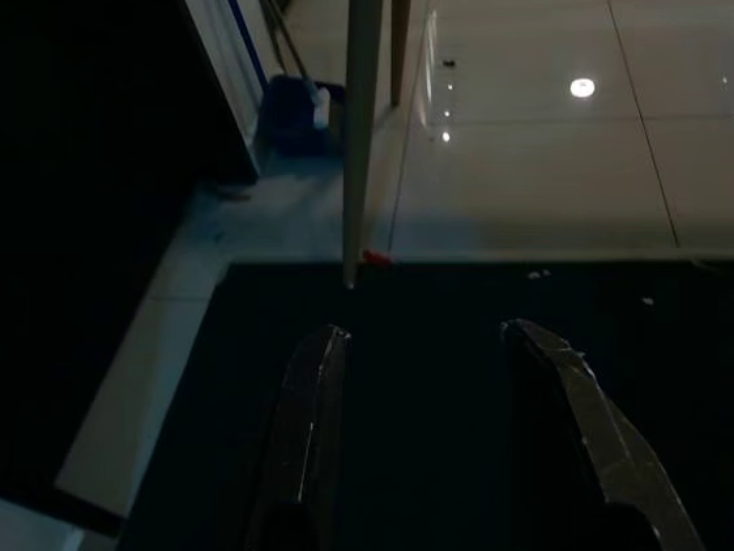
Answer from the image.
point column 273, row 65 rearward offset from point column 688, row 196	12 in
